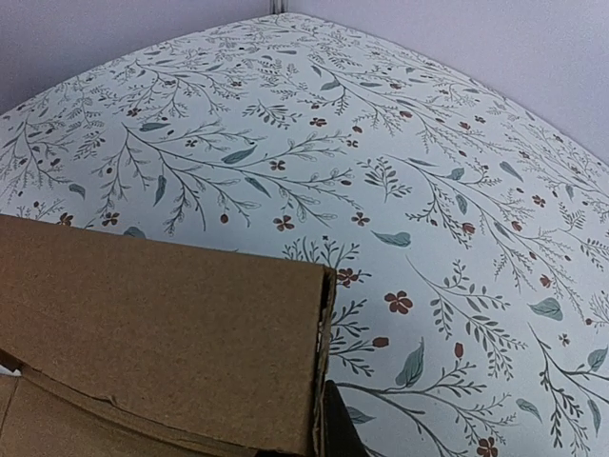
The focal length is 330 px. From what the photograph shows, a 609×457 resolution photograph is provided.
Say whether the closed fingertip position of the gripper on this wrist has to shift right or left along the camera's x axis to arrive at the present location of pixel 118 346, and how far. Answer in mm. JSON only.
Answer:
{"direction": "left", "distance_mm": 45}

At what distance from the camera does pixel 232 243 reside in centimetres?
21.0

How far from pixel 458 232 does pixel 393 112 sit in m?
0.17

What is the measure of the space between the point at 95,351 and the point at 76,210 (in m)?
0.21

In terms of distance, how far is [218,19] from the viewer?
0.57 metres

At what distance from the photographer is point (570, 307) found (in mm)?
187

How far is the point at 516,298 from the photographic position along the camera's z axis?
0.19m

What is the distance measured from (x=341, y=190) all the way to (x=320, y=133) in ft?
0.26

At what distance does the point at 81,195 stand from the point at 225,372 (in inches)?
9.78

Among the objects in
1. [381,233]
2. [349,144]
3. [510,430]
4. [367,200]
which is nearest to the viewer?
[510,430]

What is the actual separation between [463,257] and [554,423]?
0.438 ft

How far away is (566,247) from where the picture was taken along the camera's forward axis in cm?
22.6

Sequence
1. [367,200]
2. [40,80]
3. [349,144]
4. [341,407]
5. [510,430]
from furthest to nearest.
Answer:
[40,80] > [349,144] > [367,200] > [510,430] > [341,407]

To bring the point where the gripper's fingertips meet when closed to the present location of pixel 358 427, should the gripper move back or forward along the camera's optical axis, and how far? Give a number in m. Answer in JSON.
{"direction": "forward", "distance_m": 0.047}

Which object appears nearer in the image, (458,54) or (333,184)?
(333,184)

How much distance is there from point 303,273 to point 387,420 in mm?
115

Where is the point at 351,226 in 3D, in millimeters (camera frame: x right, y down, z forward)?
(32, 0, 226)

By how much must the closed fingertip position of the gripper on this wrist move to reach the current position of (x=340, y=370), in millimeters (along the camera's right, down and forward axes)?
(17, 24, 67)

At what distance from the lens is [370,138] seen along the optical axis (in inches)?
11.73

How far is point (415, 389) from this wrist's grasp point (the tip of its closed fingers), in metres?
0.09

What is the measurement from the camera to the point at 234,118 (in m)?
0.31

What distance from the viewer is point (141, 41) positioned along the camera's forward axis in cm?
48.4

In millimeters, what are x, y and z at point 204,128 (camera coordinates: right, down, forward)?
(-99, -95, 295)

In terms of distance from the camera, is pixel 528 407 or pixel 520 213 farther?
pixel 520 213

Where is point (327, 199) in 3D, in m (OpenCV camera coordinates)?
(0.016, -0.020, 0.241)

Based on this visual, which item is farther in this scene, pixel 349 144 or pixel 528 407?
pixel 349 144

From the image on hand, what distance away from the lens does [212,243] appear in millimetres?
209
